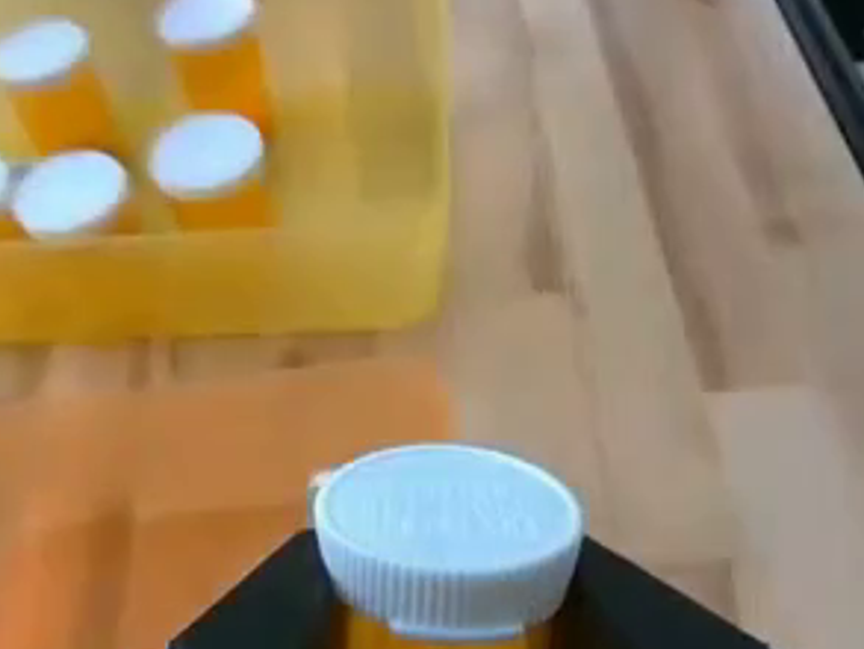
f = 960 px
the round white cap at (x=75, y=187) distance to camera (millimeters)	384
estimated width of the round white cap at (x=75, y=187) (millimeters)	46
